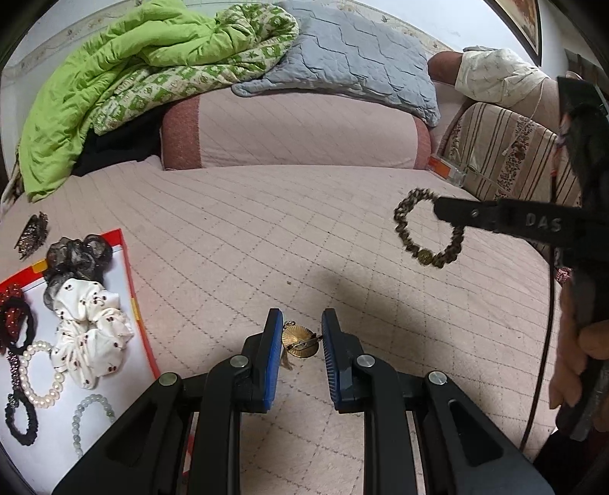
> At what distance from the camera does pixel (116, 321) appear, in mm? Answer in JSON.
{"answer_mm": 133}
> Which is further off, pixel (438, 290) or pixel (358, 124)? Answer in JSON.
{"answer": "pixel (358, 124)"}
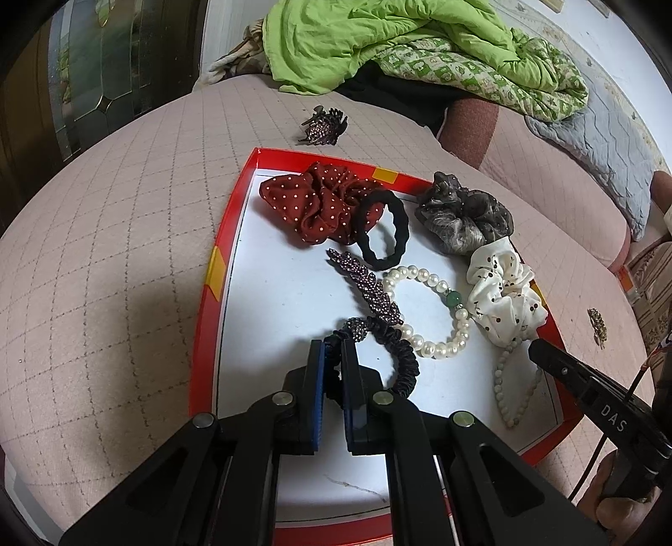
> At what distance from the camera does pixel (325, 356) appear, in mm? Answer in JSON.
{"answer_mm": 113}
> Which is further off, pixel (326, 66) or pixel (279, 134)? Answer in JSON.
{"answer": "pixel (326, 66)"}
